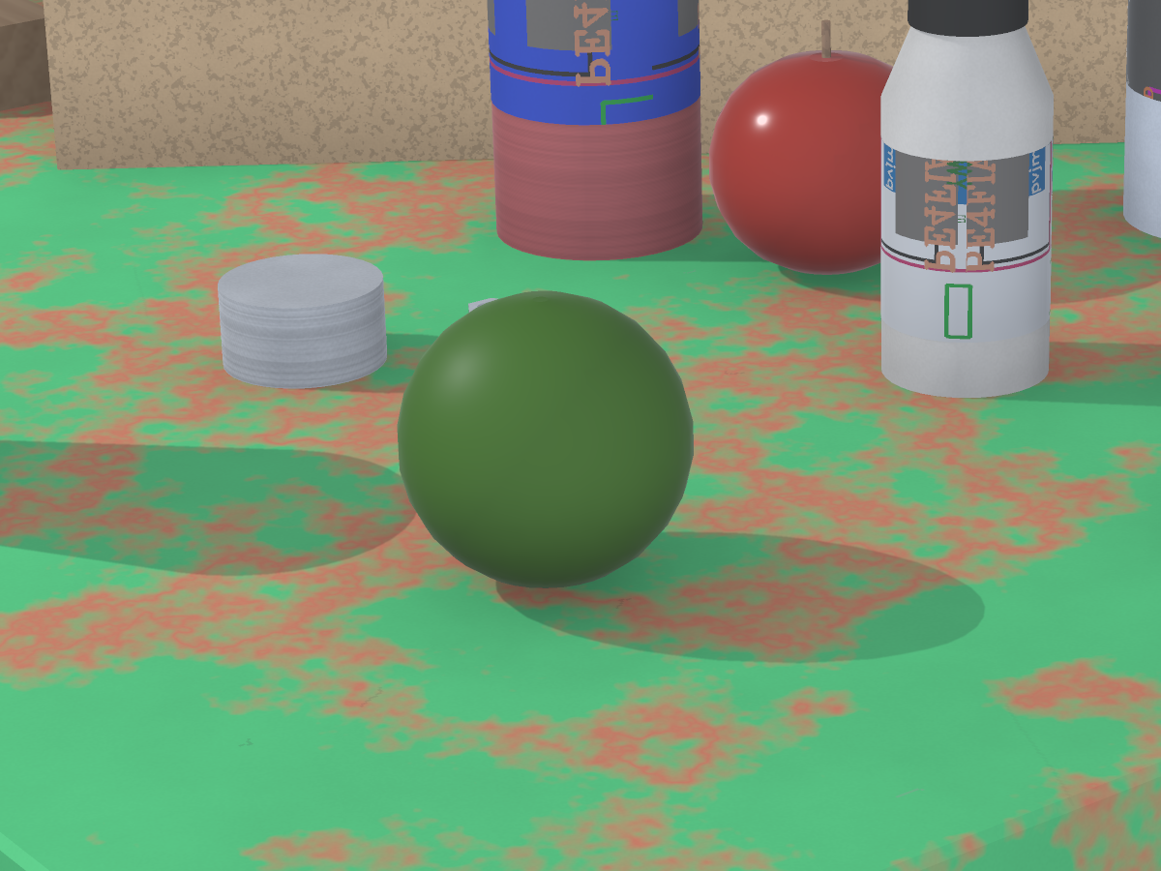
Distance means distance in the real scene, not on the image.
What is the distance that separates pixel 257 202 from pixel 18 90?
0.139 m

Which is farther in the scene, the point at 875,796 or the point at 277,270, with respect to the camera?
the point at 277,270

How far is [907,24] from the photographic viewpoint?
1132mm

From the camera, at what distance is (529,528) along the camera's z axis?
31.90 inches

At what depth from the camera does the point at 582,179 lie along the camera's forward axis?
1.047 meters

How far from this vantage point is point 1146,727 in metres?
0.768

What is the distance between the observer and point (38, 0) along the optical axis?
1.344 metres

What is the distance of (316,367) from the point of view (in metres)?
0.965

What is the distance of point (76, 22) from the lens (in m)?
1.134

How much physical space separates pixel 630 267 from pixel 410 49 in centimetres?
13.0

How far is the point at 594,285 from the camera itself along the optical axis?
1.036 meters

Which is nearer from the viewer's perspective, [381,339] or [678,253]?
[381,339]

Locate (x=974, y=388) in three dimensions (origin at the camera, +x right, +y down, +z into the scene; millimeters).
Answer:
(100, -12, 945)

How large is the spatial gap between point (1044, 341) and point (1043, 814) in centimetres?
24.1

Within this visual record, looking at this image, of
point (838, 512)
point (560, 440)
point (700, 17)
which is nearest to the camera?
point (560, 440)

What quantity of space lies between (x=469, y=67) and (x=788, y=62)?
0.146 meters

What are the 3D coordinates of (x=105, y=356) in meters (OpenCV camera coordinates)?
(-0.127, -0.021, 0.994)
